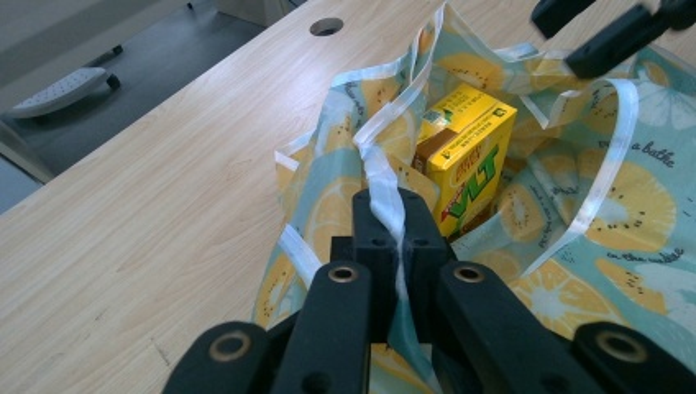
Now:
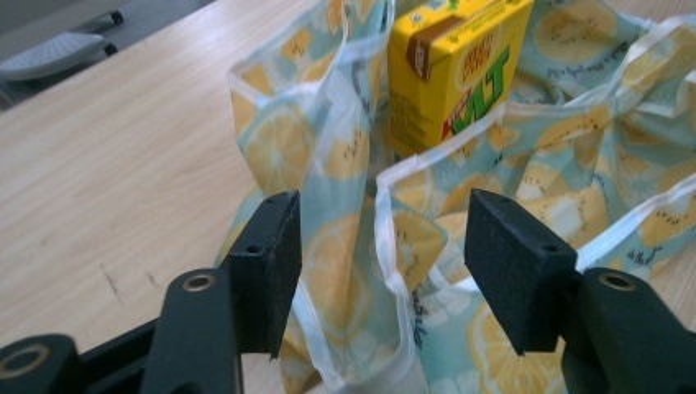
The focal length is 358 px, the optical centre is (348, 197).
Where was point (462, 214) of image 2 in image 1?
hidden
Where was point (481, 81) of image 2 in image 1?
[474, 173]
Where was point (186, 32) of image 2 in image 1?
[198, 94]
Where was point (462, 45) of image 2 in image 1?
[452, 161]
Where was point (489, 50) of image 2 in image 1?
[479, 153]
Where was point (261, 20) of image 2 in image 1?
[268, 80]
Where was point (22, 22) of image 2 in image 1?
[31, 67]
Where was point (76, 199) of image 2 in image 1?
[120, 273]
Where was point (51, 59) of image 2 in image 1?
[57, 96]
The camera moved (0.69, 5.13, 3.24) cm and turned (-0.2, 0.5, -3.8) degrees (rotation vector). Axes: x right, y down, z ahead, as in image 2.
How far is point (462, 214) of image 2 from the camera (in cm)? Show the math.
Same point in image 1: hidden, so can't triangulate
Estimated depth ≈ 20.0 cm
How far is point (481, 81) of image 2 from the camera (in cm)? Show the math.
Same point in image 1: (474, 173)
Lens distortion: small
Corrected for the turn = (474, 173) rotated by (0.2, -0.5, 3.8) degrees = (472, 180)
Parallax in y = 180 - 81 = 99 px
Pixels from centre = 180 - 197 = -17 px
Depth = (focal length * move down - pixels from centre * move ahead) / parallax = (358 * 5.13 - (-17) * 3.24) / 99 = (1836.54 - (-55.08)) / 99 = 1891.62 / 99 = 19.1 cm
